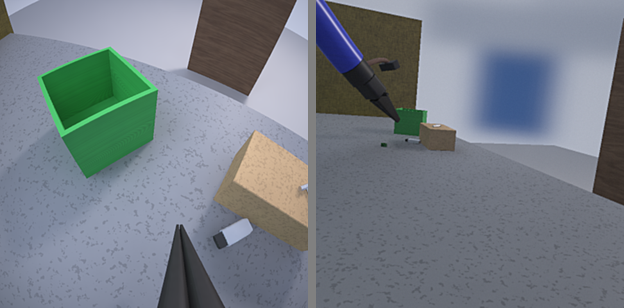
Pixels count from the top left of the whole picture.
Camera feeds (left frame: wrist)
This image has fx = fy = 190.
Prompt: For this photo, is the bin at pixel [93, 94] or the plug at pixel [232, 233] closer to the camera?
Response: The plug.

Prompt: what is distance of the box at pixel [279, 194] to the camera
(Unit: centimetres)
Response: Approx. 15.7 cm.

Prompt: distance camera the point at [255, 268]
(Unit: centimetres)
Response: Approx. 17.2 cm.

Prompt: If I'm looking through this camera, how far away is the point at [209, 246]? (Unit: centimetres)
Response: Approx. 18.6 cm.

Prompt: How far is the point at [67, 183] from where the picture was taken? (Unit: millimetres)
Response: Approx. 213 mm.

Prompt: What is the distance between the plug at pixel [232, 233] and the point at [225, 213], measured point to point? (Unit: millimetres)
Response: Approx. 28 mm.

